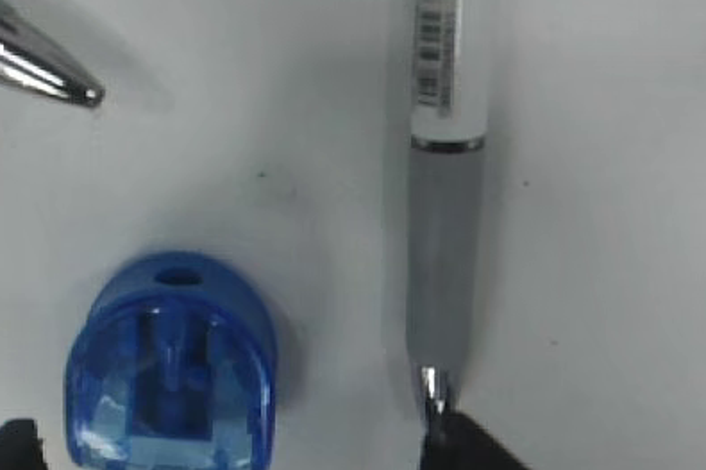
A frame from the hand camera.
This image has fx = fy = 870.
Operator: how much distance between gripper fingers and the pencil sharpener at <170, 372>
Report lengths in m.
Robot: Approximately 0.029 m.
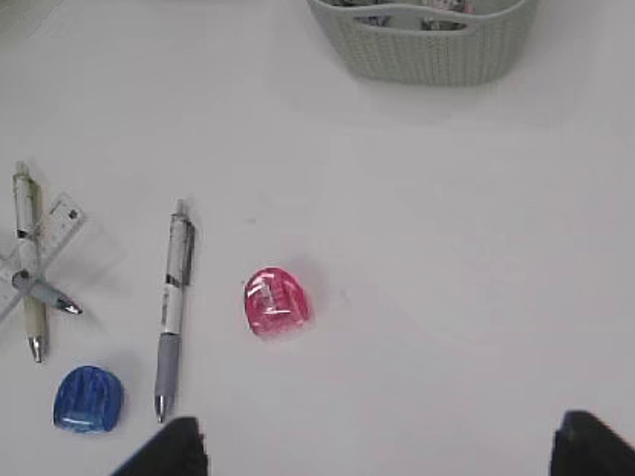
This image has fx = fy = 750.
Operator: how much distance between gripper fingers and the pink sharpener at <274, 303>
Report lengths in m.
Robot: Approximately 0.354 m.
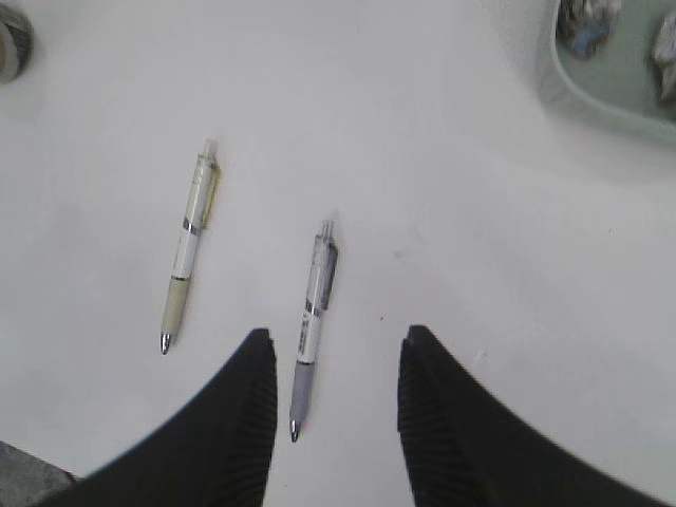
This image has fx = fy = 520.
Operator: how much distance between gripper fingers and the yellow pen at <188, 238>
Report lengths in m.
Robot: Approximately 0.247 m.
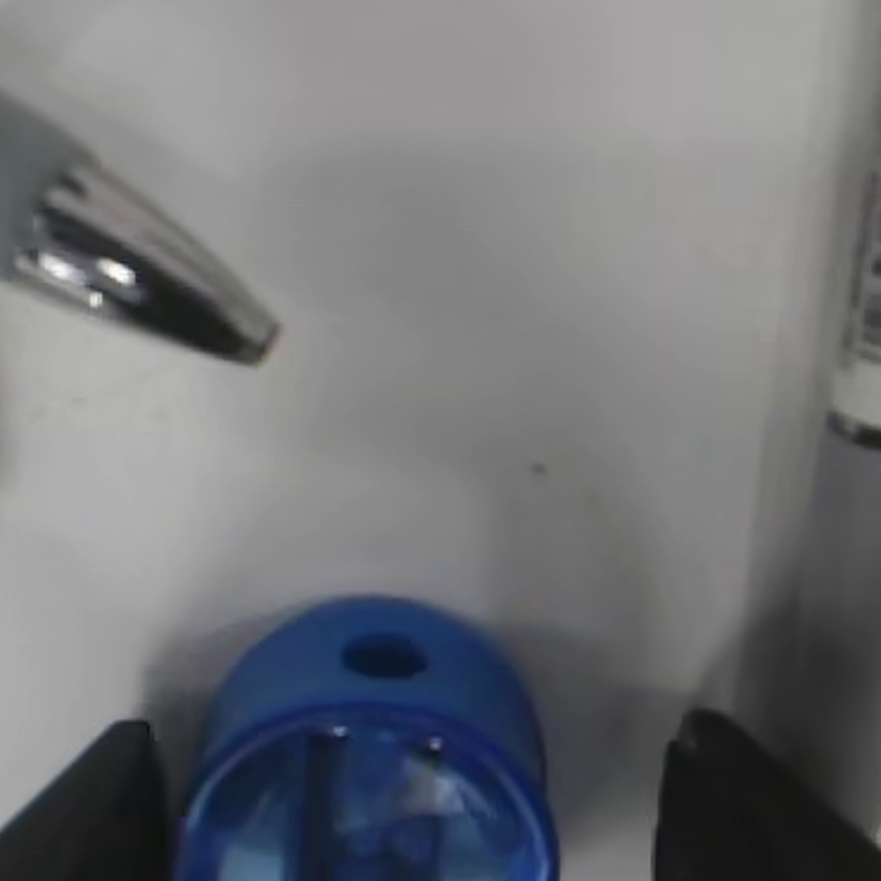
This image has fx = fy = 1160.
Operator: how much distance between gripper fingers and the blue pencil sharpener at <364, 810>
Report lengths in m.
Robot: Approximately 0.016 m.
